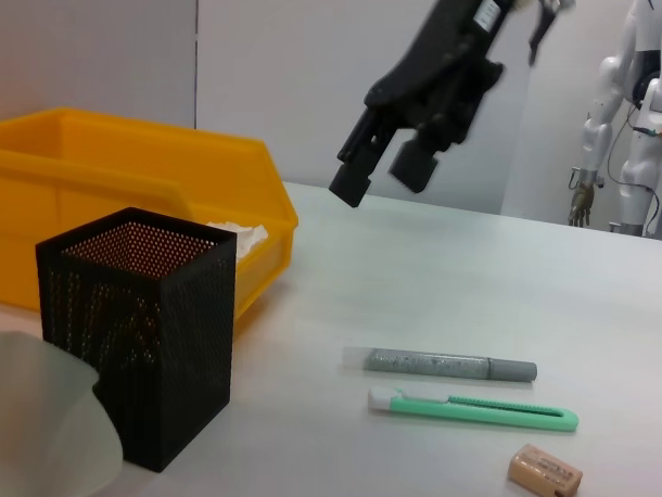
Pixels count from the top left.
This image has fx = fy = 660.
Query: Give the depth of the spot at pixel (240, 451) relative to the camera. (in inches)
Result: Maybe 14.1in.
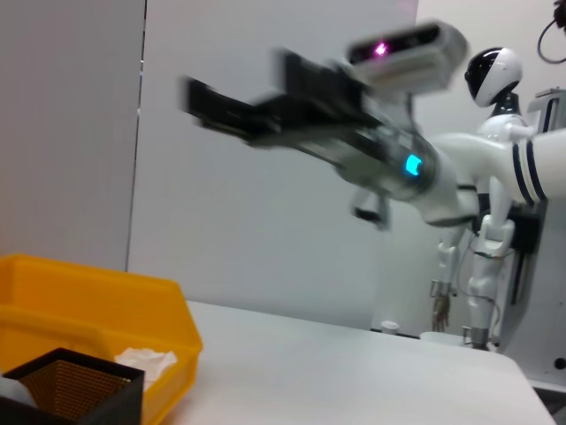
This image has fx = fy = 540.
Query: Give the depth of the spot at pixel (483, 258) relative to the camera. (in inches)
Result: Maybe 71.1in.
